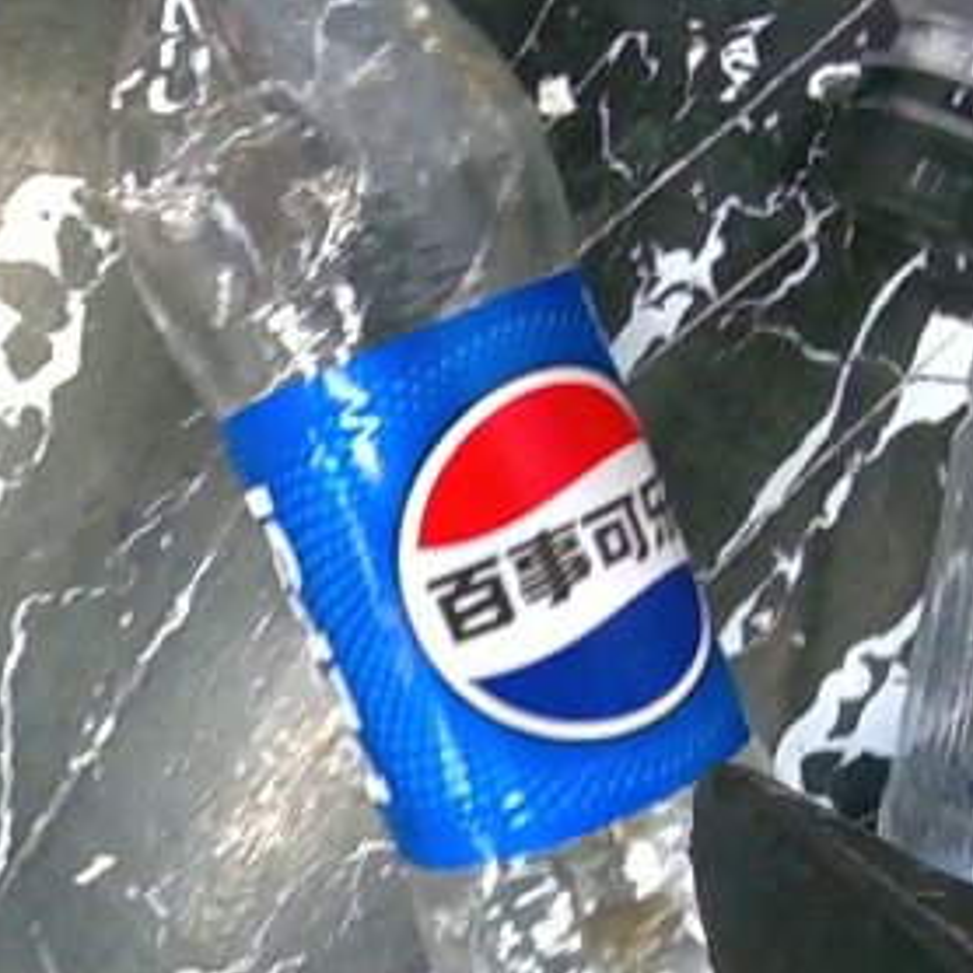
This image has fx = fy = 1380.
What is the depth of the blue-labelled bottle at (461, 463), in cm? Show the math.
Physical size: about 5.7 cm
Edges: (267, 536), (628, 401)
Size in the image = sqrt((628 - 267)^2 + (536 - 401)^2) = 385 px
Distance from the camera = focal length * physical size / size in the image = 1380 * 5.7 / 385 = 20.4 cm
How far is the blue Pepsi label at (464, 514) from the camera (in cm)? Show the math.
Physical size: about 7.5 cm
Edges: (396, 343), (591, 830)
Size in the image = sqrt((591 - 396)^2 + (830 - 343)^2) = 525 px
Distance from the camera = focal length * physical size / size in the image = 1380 * 7.5 / 525 = 19.7 cm
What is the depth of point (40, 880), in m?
0.274
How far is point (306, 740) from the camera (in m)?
0.260
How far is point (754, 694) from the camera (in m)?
0.248
